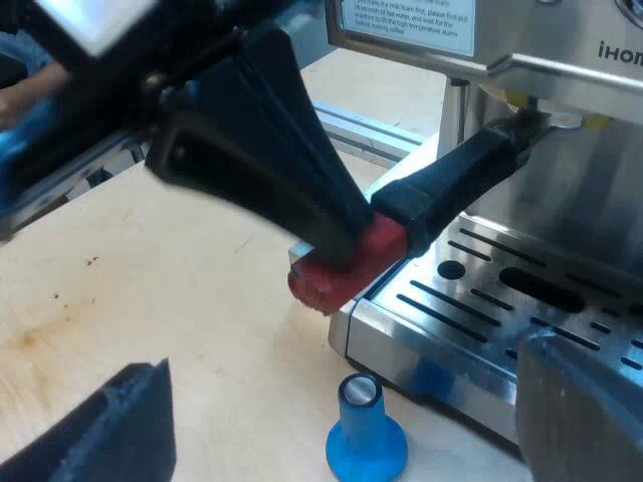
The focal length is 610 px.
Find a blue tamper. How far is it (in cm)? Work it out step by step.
Pixel: (364, 432)
Opposite edges: (332, 427), (401, 427)
Size in pixels = 401 - 332 = 69 px
True size ≈ 4.3 cm
Distance from the camera = focal length * true size / size in pixels = 610 * 4.3 / 69 = 38.0 cm
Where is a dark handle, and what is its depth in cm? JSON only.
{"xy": [453, 180], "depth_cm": 25.7}
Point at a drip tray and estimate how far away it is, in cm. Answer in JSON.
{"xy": [502, 300], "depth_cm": 39.4}
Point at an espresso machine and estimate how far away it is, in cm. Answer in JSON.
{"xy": [574, 161], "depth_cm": 37.8}
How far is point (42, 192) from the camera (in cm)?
19.0
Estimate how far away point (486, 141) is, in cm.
27.8
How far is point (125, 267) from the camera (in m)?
0.55
